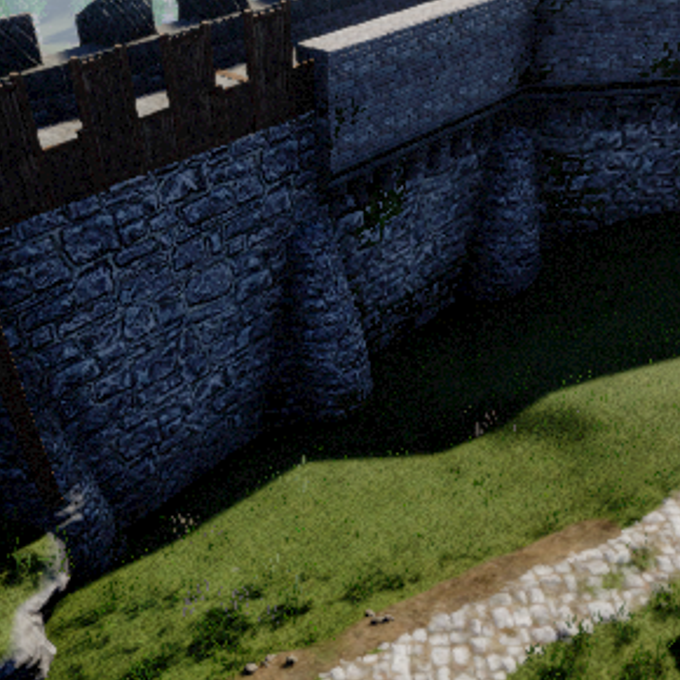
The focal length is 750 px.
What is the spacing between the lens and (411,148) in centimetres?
2039

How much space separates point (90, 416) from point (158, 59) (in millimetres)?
8501

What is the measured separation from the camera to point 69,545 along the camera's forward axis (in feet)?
48.3

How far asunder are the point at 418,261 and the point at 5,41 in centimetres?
1229

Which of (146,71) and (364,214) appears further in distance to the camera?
(364,214)

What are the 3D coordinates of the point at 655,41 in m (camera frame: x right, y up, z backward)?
(8.50, 7.86, -22.87)

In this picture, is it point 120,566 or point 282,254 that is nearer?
point 120,566

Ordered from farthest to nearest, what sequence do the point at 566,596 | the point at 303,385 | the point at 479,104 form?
the point at 479,104, the point at 303,385, the point at 566,596

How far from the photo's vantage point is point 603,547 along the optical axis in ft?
45.8

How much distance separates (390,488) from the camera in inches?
696

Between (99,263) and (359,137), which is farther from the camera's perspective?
(359,137)

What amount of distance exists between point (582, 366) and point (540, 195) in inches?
289

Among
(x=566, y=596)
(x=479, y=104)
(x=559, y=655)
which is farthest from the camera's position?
(x=479, y=104)

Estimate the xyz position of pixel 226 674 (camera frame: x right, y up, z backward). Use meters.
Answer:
(-1.95, -5.73, -11.98)

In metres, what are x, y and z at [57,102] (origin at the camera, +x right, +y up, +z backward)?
(-6.15, 4.98, -16.89)

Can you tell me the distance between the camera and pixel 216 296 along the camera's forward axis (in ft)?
57.5

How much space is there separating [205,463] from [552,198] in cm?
1424

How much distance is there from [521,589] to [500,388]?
319 inches

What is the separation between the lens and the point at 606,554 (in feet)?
45.0

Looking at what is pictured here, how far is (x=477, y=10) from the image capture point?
20.3 metres

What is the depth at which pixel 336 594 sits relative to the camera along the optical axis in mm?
14014

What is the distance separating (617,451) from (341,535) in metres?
6.44

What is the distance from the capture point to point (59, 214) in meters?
13.9
